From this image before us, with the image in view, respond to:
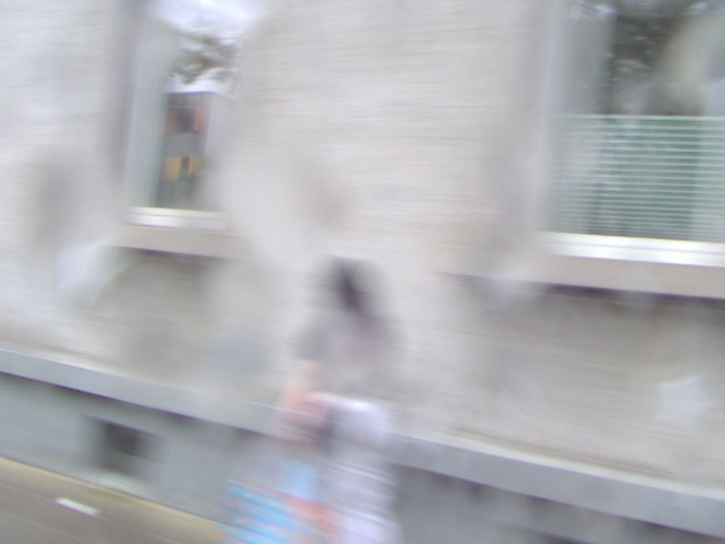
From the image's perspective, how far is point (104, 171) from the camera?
592 centimetres

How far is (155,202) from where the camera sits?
20.5ft

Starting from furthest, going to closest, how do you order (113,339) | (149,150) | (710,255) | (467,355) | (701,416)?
(149,150) > (113,339) > (467,355) > (710,255) > (701,416)

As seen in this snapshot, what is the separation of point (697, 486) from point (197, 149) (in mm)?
6045

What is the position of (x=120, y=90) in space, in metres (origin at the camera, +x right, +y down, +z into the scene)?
(-1.58, -1.15, 5.95)

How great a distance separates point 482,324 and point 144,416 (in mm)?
2408

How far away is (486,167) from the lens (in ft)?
14.1

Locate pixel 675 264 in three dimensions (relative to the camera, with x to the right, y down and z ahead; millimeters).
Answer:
(1462, -37, 3903)

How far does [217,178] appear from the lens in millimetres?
8605

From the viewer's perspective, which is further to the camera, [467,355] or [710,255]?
[467,355]

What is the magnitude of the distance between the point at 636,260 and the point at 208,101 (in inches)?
215

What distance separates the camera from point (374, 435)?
12.6 ft

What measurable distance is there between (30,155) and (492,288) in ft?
12.5

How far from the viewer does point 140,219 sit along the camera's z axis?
237 inches

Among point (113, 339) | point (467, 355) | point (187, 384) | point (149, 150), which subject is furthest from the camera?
point (149, 150)

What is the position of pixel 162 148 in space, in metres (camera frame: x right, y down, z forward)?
(-1.39, -0.83, 6.28)

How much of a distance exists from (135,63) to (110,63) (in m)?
0.16

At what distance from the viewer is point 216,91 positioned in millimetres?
8564

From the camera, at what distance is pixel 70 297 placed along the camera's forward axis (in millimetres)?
6017

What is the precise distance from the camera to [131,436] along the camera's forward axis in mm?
5637

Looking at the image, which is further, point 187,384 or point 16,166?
point 16,166

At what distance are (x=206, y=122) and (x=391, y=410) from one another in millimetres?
5095

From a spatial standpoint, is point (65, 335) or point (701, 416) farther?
point (65, 335)
